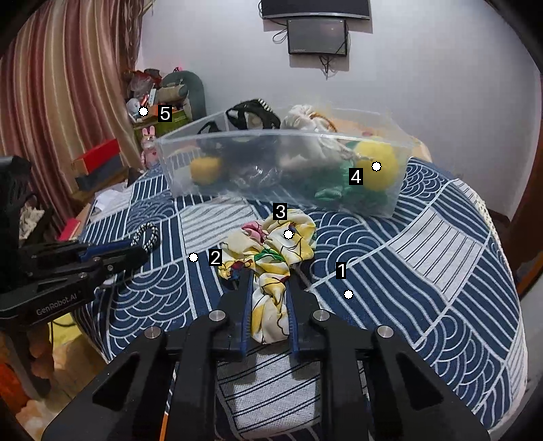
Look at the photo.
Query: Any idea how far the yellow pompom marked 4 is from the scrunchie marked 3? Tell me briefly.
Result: Looks like 91 mm.
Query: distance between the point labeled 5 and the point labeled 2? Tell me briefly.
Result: Around 1710 mm.
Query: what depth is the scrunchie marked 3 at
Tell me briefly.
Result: About 124 mm from the camera.
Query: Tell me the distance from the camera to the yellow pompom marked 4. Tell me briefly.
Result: Depth: 142 mm.
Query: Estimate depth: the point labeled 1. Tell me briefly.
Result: Maybe 116 mm.
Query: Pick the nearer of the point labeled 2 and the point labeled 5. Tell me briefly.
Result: I'd say the point labeled 2.
